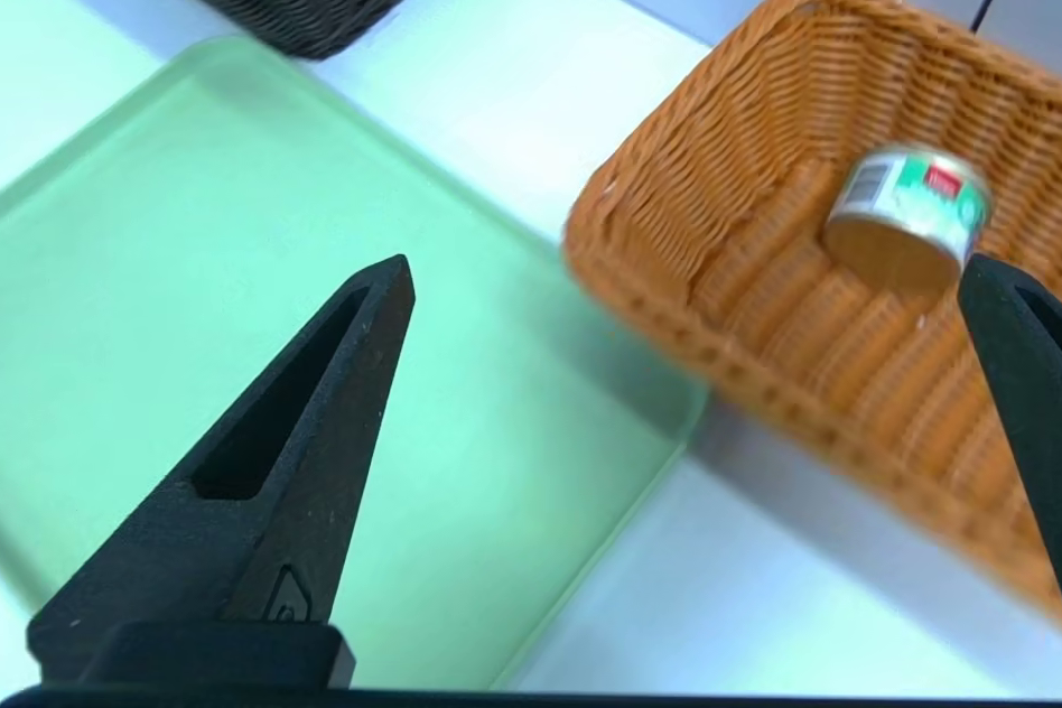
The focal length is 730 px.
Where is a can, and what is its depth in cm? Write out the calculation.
Position in the image: (911, 213)
Edge pixels: (873, 286), (941, 152)
Size in the image = sqrt((941 - 873)^2 + (286 - 152)^2) = 150 px
True size: about 6.9 cm
Depth = focal length * true size / size in the image = 730 * 6.9 / 150 = 33.6 cm
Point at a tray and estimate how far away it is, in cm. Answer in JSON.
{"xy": [104, 303], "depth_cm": 37.8}
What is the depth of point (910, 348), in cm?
34.2
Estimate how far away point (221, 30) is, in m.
0.464
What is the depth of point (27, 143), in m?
0.429
